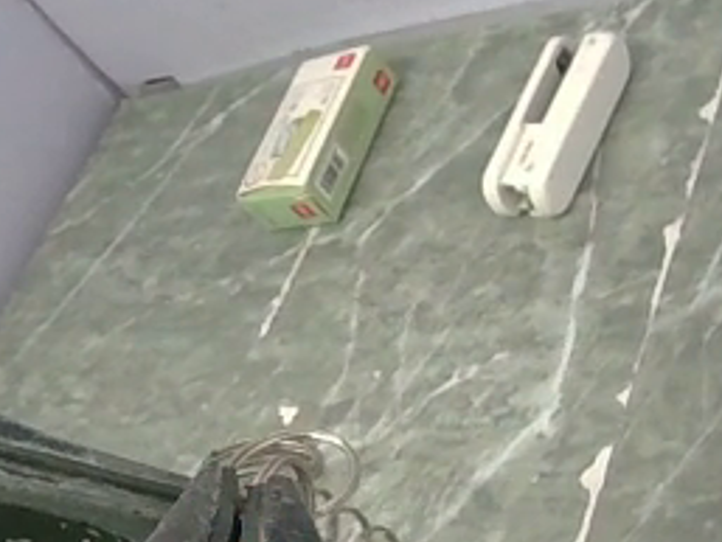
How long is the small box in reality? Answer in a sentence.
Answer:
I'd guess 119 millimetres.
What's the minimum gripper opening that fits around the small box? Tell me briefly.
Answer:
63 millimetres
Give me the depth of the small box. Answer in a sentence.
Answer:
Its depth is about 638 millimetres.
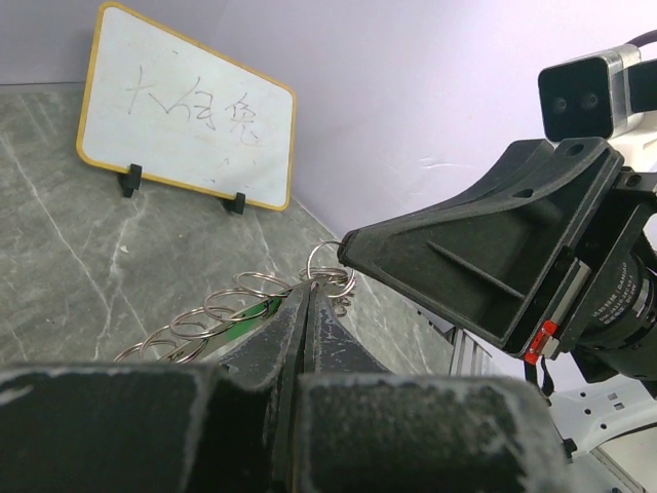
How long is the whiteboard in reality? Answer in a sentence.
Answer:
I'd guess 295 millimetres.
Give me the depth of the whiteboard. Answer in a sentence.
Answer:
Its depth is about 531 millimetres.
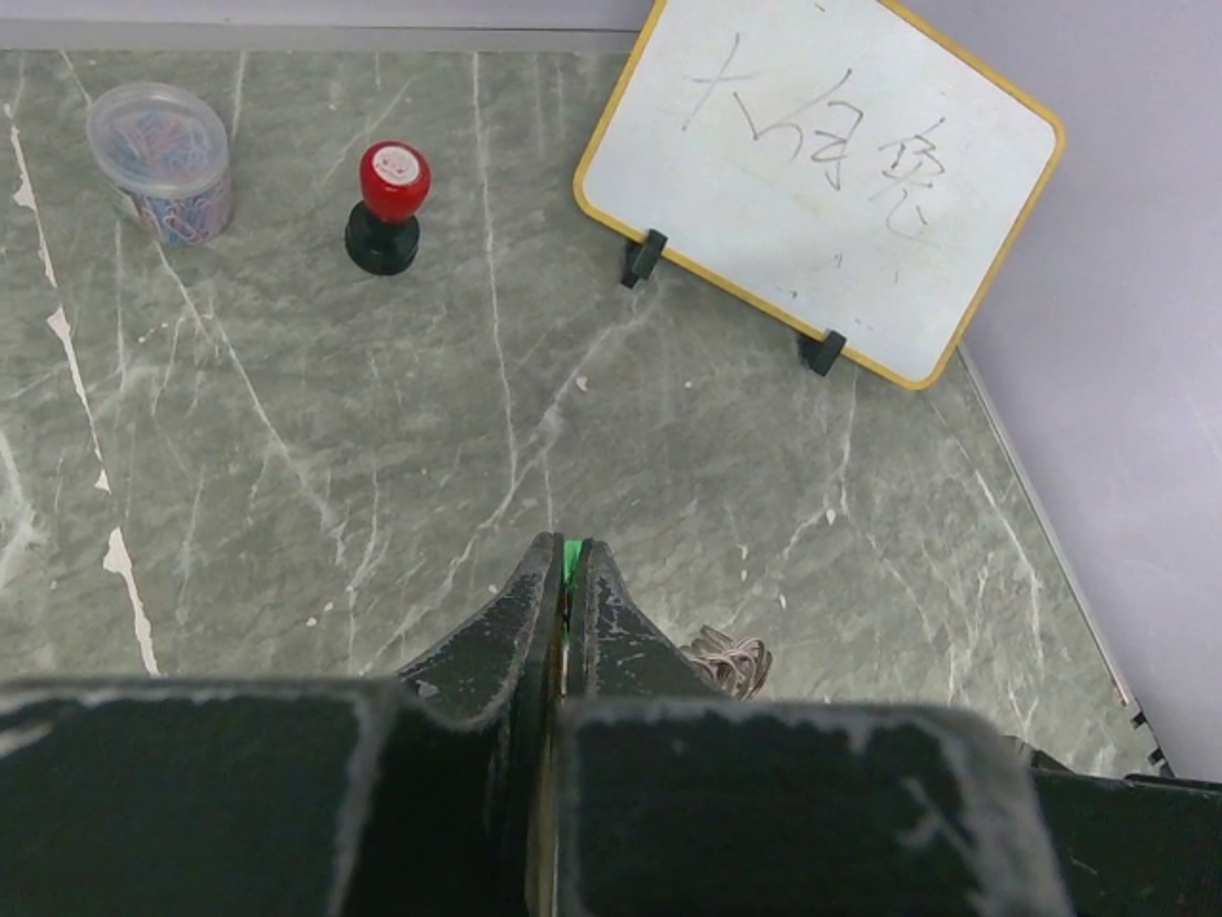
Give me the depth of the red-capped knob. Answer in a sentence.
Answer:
Its depth is about 376 millimetres.
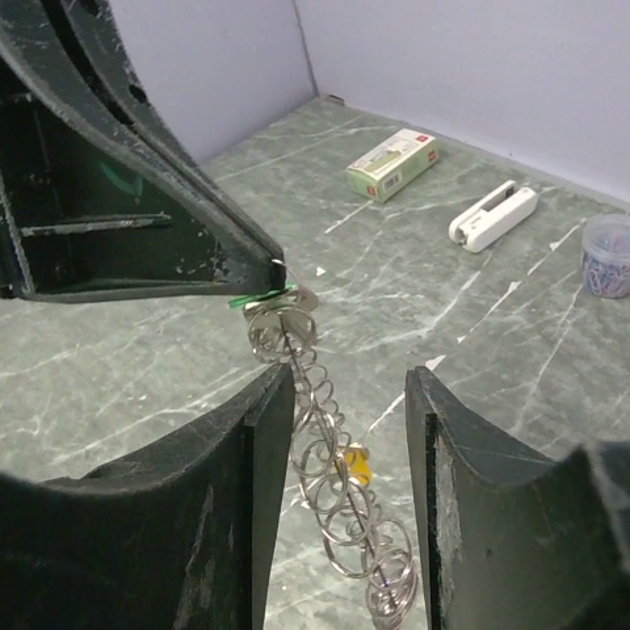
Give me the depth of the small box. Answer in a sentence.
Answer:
Its depth is about 635 millimetres.
